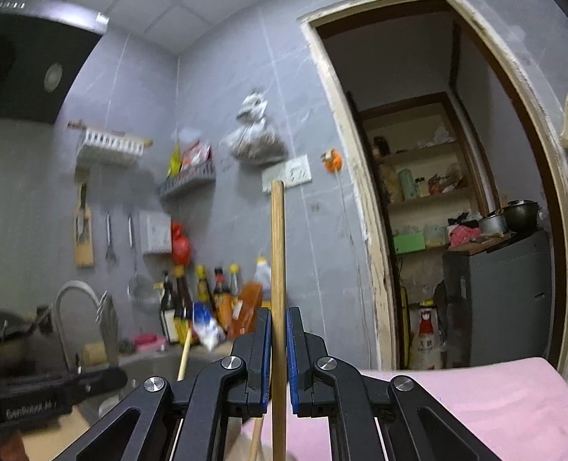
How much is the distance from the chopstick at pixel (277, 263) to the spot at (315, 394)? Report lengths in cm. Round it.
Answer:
8 centimeters
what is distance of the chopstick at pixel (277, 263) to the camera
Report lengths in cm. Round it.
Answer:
13 centimeters
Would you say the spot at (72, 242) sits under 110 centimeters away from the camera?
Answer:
yes
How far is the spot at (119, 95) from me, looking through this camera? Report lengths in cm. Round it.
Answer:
81 centimeters
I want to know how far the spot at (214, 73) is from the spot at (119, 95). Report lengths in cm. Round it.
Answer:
46 centimeters
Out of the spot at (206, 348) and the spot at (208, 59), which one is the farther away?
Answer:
the spot at (208, 59)
